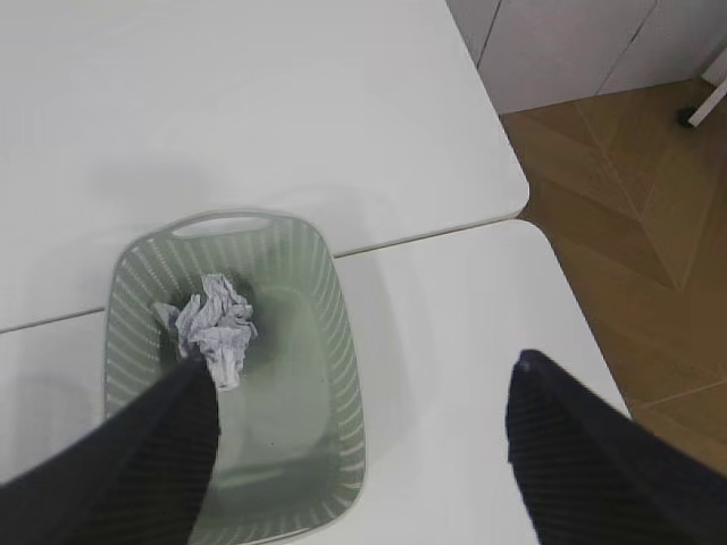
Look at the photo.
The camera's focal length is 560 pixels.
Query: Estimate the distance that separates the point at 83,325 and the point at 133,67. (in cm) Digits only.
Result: 26.9
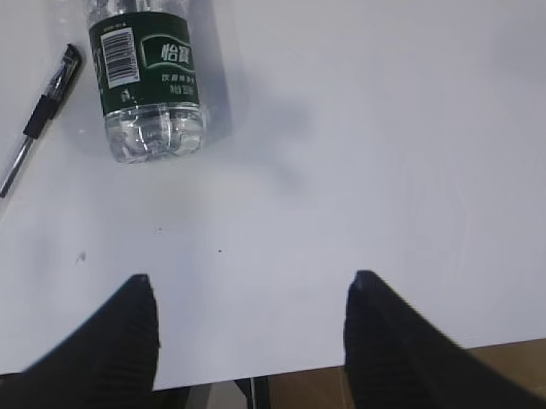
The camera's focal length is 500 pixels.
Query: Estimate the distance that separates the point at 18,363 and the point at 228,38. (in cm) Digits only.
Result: 26.9
